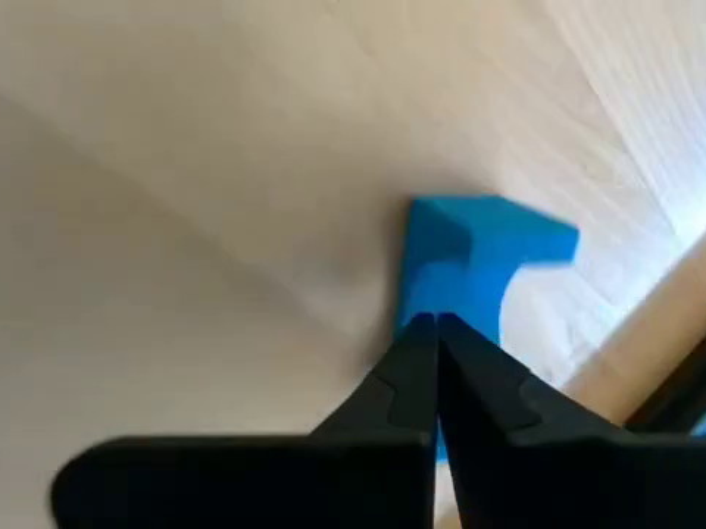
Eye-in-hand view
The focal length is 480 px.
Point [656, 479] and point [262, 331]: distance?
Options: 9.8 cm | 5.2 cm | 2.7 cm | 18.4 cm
9.8 cm
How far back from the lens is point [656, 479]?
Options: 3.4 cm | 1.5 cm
3.4 cm
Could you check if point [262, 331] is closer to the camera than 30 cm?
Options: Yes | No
Yes
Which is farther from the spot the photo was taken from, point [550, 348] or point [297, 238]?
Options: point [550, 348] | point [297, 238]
point [550, 348]
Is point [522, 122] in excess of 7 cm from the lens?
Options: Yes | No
Yes
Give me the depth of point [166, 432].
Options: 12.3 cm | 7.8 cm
12.3 cm
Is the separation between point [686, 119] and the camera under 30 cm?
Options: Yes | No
Yes
